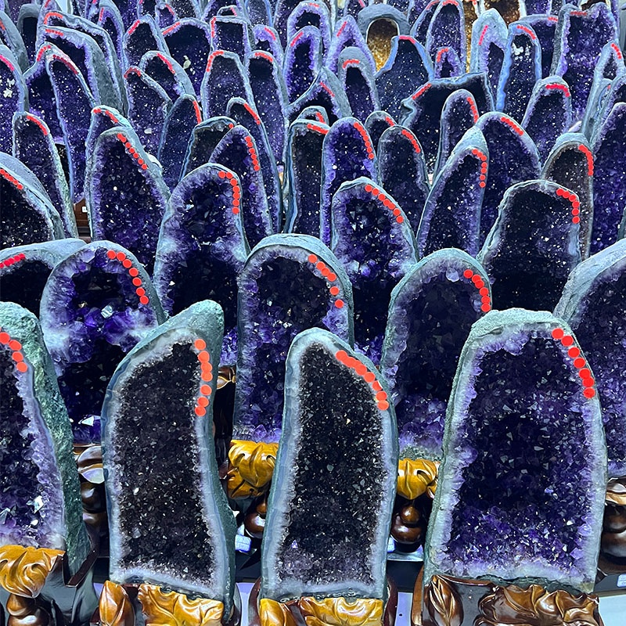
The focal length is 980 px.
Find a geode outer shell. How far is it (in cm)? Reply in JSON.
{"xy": [168, 462], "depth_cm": 146.8}
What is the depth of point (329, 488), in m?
1.480
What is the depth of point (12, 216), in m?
1.902
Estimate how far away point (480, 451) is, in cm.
146.3
